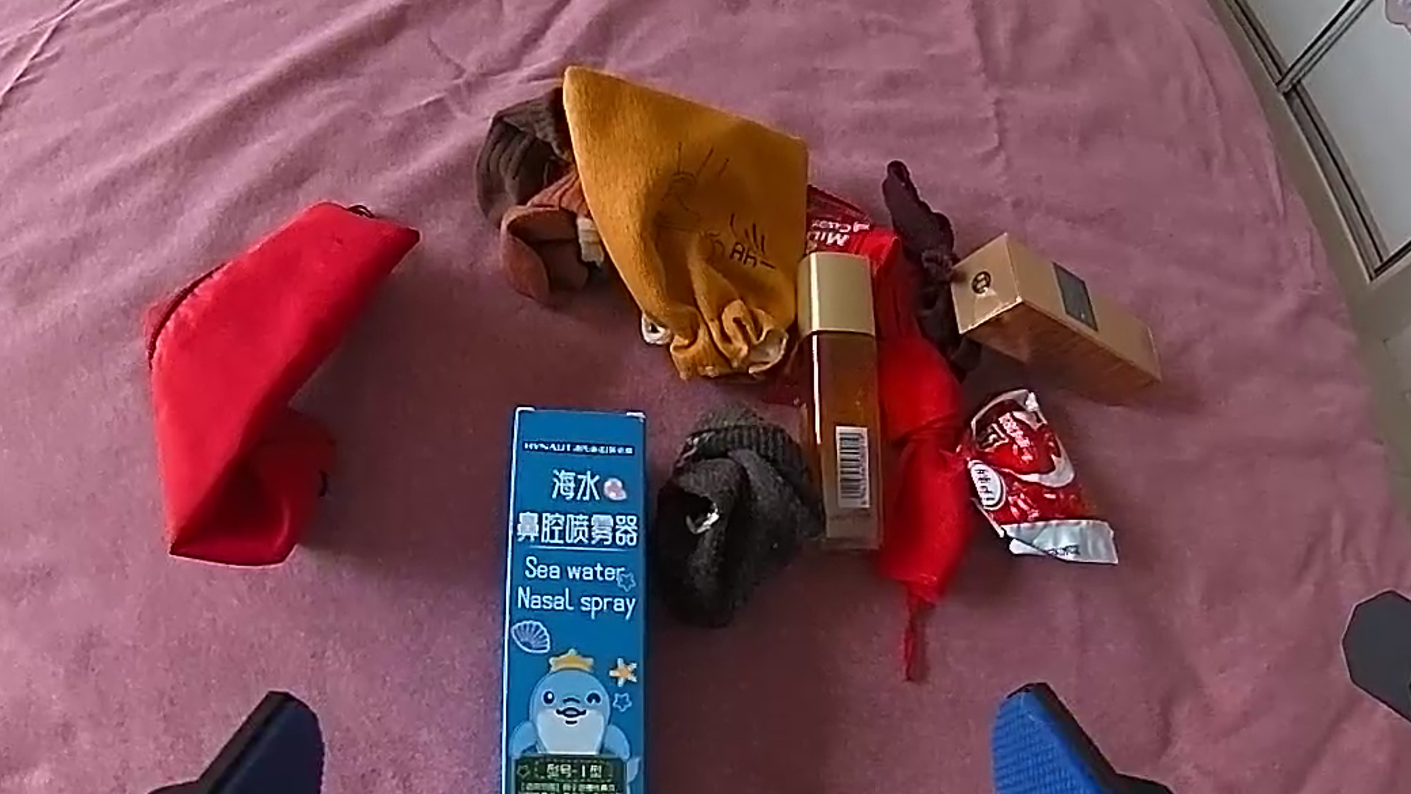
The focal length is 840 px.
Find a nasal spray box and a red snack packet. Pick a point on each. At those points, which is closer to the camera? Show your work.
Nasal spray box: pixel (574, 578), depth ≈ 26.9 cm
Red snack packet: pixel (1027, 486), depth ≈ 31.9 cm
Depths: 26.9 < 31.9
Answer: nasal spray box
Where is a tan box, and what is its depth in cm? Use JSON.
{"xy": [1019, 303], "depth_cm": 31.3}
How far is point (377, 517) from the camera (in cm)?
31.1
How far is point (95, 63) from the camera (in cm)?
37.3
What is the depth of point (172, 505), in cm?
24.6
